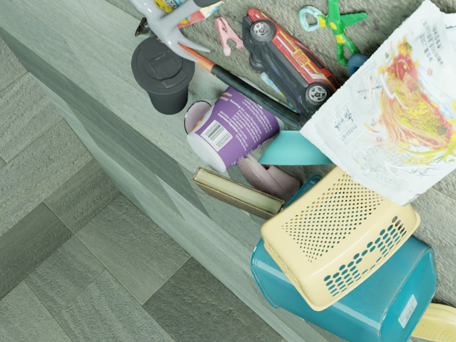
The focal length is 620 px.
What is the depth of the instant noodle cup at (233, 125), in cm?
99.7
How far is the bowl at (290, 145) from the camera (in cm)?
90.7
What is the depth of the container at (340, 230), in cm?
81.4
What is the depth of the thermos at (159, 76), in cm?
113.4
